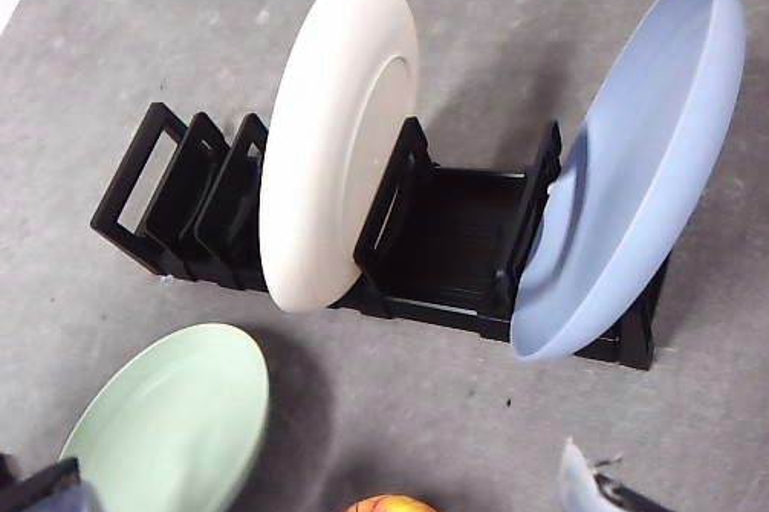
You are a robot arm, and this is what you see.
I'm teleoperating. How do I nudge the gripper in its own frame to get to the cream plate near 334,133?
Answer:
Right 0.3 cm, up 4.7 cm and forward 23.4 cm.
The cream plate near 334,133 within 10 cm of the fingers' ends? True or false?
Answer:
False.
